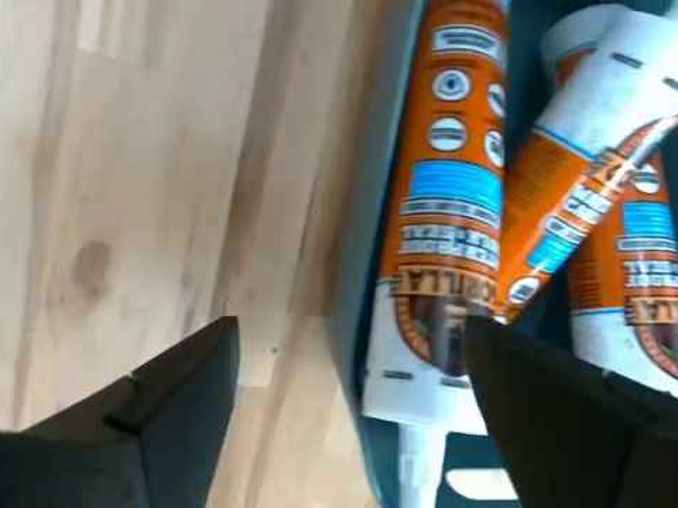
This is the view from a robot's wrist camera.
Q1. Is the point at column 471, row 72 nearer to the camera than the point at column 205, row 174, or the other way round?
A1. point at column 471, row 72

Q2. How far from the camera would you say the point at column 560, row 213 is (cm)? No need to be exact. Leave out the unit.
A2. 20

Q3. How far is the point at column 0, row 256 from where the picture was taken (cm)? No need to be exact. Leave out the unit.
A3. 22

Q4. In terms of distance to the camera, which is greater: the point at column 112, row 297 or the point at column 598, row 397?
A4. point at column 112, row 297

